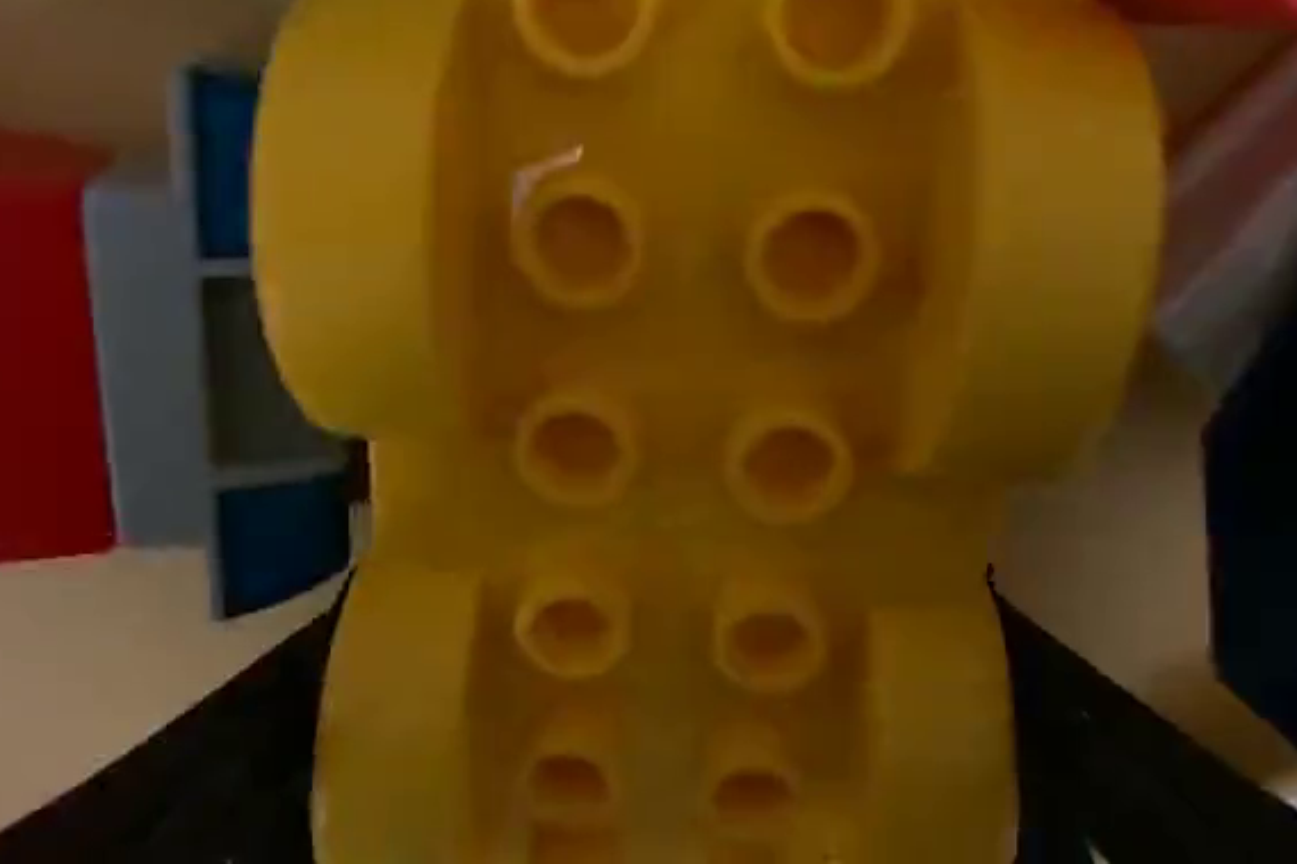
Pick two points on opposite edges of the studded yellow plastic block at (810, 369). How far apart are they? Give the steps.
Actual span ≈ 5.6 cm
Edges: (279, 369), (1129, 369)
Apparent span = 1129 − 279 = 850 px
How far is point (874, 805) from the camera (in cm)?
7.0
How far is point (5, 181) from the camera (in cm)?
6.9
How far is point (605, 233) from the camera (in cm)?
6.4
